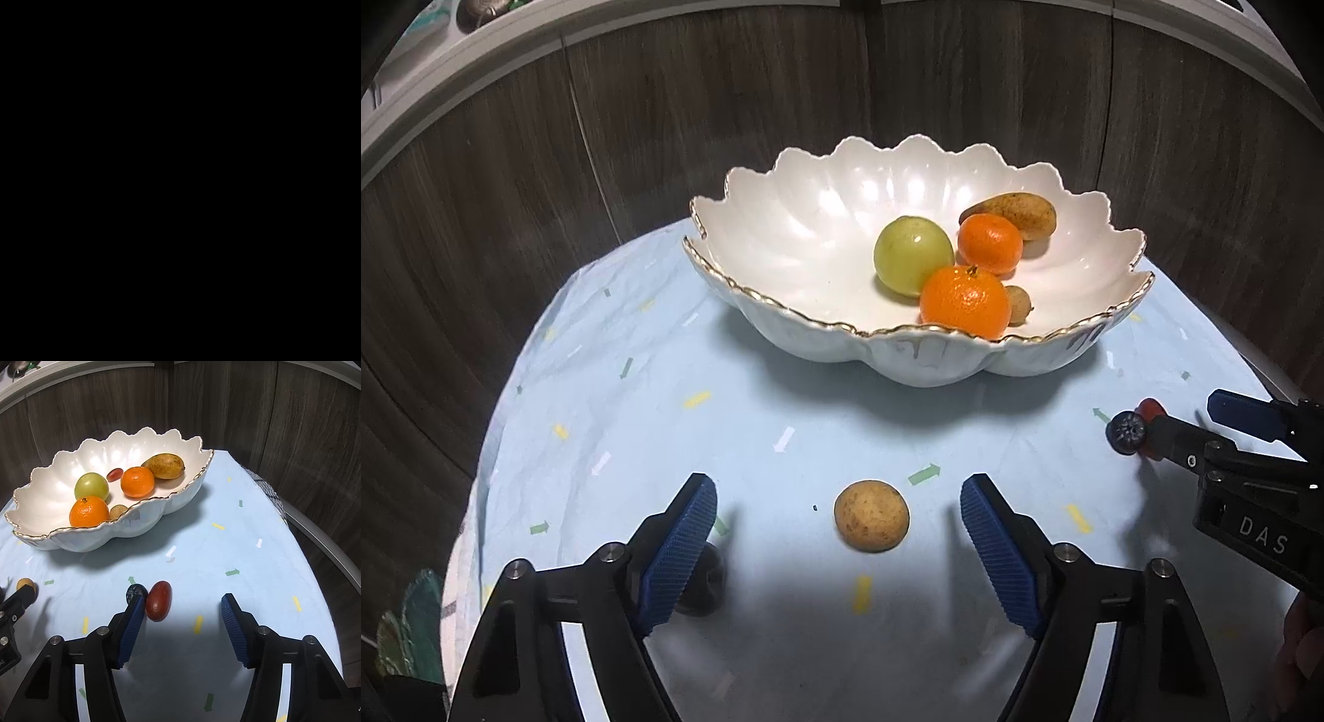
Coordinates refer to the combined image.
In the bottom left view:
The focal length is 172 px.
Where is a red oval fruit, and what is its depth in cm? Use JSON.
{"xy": [158, 601], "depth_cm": 12.6}
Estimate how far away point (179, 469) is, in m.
0.202
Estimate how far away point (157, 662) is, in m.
0.108
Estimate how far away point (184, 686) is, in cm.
9.6
